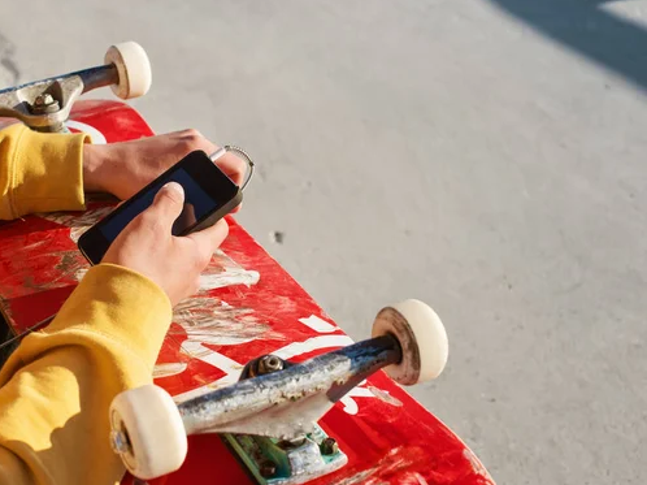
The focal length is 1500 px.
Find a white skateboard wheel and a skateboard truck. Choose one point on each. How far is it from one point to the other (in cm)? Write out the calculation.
White skateboard wheel: at (148, 432), depth ≈ 80.3 cm
Skateboard truck: at (277, 405), depth ≈ 88.1 cm
Offset across the image ≈ 7.0 cm
Depth offset = 88.1 - 80.3 = 7.8 cm
Straight-line distance = sqrt(offset across the image^2 + depth offset^2) = sqrt(7.0^2 + 7.8^2) = 10.5 cm
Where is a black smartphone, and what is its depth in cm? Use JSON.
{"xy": [192, 216], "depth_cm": 103.8}
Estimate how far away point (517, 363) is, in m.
1.44
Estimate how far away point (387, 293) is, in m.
1.52
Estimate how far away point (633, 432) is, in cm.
137.8
